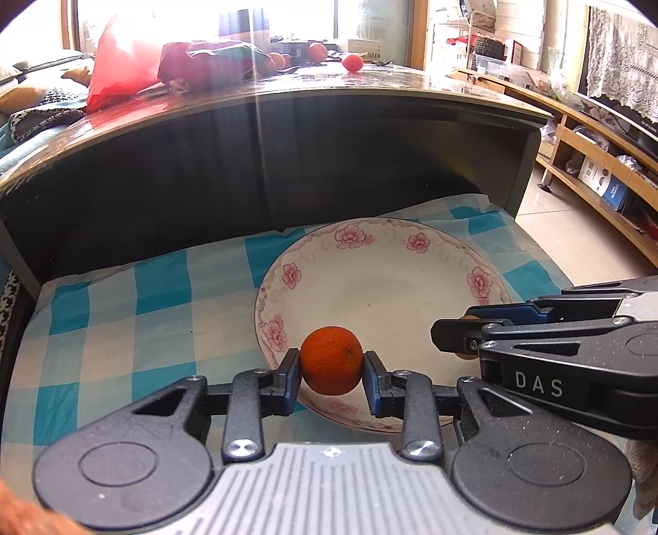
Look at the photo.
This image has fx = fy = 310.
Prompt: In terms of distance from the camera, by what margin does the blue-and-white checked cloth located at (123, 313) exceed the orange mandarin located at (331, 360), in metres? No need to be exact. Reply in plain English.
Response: Roughly 0.10 m.

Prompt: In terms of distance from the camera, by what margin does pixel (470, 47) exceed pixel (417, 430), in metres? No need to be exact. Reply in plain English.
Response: Roughly 1.21 m.

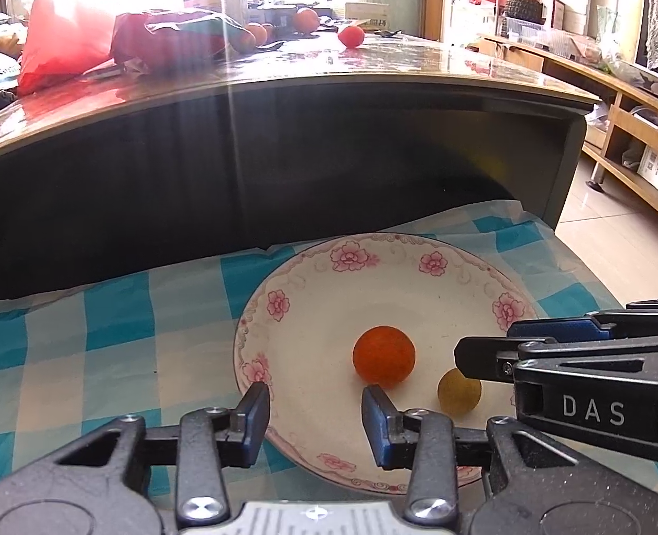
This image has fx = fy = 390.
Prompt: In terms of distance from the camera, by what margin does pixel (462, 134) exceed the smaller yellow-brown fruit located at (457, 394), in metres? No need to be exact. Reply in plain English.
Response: Roughly 0.10 m.

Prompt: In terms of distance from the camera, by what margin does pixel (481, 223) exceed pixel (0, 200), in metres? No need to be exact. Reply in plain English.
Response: Roughly 0.13 m.

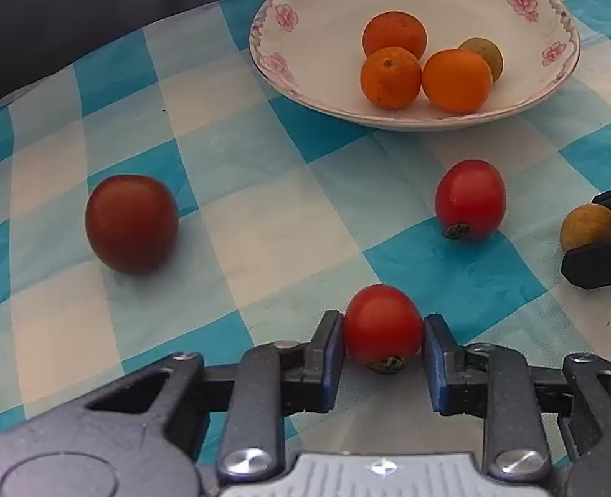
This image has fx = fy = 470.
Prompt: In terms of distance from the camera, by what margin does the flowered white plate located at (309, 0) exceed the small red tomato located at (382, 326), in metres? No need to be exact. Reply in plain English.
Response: Roughly 0.13 m.

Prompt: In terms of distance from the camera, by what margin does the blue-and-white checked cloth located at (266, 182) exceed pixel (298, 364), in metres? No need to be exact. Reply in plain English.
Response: Roughly 0.11 m.

